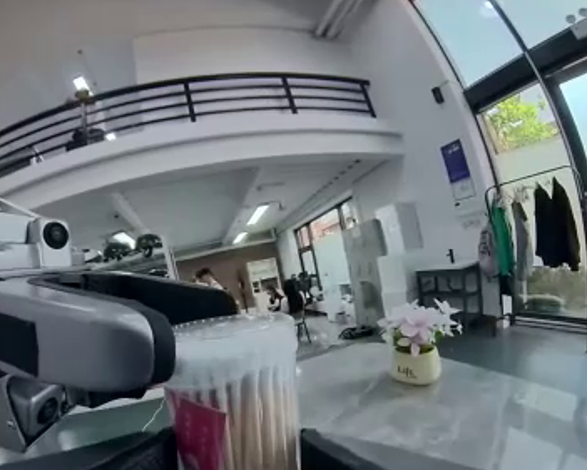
The surface at x=370, y=188 is at a depth of 4.3 m.
From the surface at x=57, y=173 to the surface at x=233, y=174 it is 2.2 m.
Of the surface at x=102, y=139 and the surface at x=57, y=173, the more distant from the viewpoint is the surface at x=102, y=139.
For the surface at x=397, y=117 versus the surface at x=168, y=104, the deeper object is the surface at x=397, y=117.
Seen from the camera, the surface at x=101, y=199 lies at a depth of 2.9 m.
